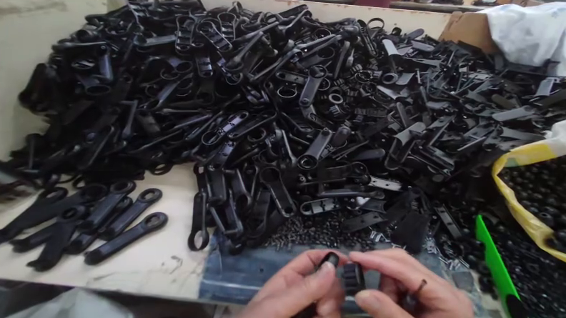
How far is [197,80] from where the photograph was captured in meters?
0.39

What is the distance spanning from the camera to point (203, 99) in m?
0.41

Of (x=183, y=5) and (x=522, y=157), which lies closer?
(x=522, y=157)

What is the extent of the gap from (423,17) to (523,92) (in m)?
0.29

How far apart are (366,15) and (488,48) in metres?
0.31

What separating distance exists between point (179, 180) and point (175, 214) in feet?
0.26

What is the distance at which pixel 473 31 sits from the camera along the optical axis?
1.275ft

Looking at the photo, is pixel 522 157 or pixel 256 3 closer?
pixel 522 157

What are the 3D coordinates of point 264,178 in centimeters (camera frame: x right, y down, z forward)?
(-2.6, 3.7, 37.9)

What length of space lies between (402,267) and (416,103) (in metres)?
0.32

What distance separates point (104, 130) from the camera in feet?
1.36

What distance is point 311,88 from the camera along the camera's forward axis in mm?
352

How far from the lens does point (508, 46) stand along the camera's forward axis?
383 mm

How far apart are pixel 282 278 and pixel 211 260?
12.9 cm

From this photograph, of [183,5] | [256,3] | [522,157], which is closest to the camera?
[522,157]

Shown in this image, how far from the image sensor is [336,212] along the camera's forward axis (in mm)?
371

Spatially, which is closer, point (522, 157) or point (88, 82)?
point (522, 157)

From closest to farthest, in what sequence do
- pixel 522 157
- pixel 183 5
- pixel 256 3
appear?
pixel 522 157, pixel 183 5, pixel 256 3

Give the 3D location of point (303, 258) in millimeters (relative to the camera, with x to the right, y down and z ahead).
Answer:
(25, 138, 280)

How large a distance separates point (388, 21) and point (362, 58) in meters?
0.17

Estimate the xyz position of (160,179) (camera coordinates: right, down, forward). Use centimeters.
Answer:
(-21.0, 4.1, 44.2)

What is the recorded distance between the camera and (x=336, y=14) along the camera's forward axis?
39.5cm

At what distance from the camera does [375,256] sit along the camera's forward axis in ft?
0.75
